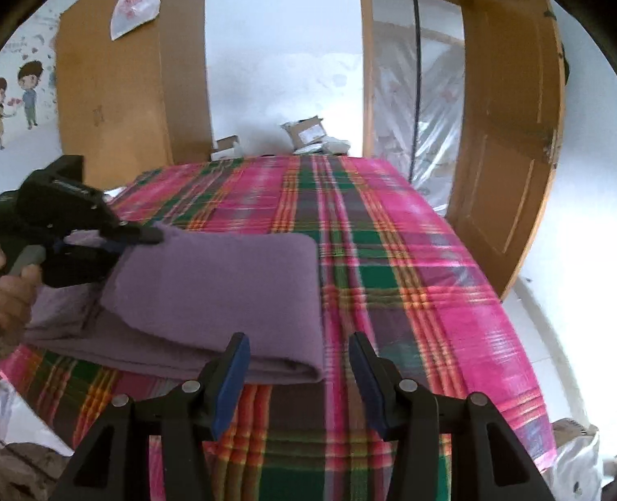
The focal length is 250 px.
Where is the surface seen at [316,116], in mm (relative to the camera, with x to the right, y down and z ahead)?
(50, -777, 1299)

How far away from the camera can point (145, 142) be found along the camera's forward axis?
89.6cm

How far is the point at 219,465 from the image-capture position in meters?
0.097

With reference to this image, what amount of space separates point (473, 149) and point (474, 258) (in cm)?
77.0

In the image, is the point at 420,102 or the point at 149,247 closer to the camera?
the point at 149,247

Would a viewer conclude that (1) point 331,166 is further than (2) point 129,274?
Yes

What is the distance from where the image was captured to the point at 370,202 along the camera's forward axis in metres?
0.406

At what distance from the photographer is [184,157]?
1.105 metres

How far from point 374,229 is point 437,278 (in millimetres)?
112

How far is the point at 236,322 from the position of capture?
6.49 inches

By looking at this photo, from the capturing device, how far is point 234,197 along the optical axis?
431mm

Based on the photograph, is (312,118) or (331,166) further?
(312,118)

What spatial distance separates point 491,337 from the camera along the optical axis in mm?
172

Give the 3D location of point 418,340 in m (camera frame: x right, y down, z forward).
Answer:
(0.089, 0.070, 0.178)

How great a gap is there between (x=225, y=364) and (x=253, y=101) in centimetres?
159.7

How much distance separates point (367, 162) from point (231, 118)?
115.1 centimetres

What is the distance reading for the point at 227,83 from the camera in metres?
1.239
